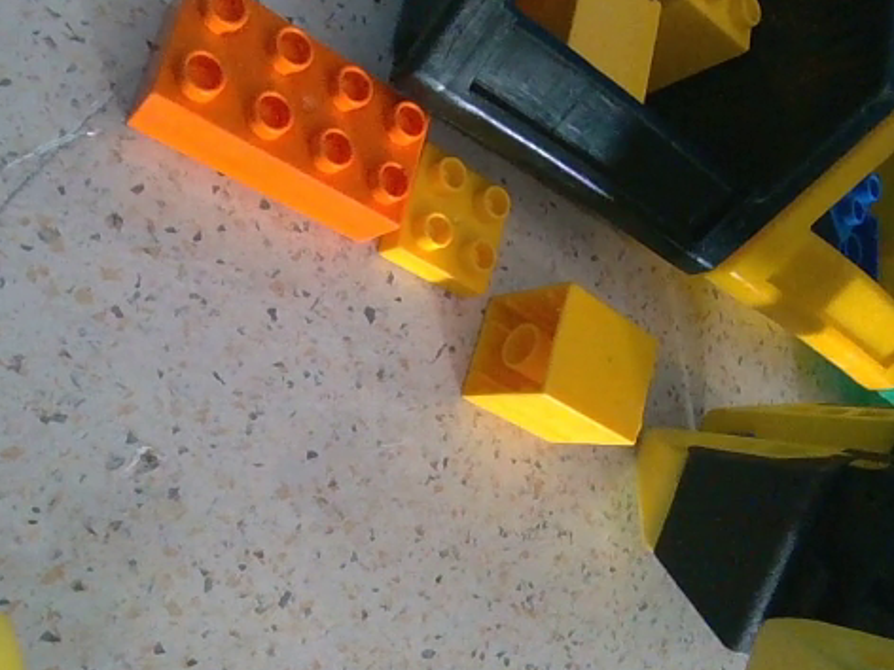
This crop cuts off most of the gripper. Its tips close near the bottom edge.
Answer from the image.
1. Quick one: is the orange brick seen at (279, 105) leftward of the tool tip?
yes
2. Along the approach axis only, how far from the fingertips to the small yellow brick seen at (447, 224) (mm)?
Something like 121 millimeters.
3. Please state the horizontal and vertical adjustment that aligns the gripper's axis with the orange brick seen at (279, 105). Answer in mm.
The gripper should go 23 millimeters left and 54 millimeters up.
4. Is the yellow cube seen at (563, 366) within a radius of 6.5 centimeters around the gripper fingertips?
no
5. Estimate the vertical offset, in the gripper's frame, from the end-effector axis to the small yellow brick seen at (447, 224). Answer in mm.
You'd move 23 millimeters up.
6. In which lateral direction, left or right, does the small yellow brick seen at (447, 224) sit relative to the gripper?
I'm going with right.
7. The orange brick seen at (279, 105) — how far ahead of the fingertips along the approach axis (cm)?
9.9 centimeters in the pointing direction.
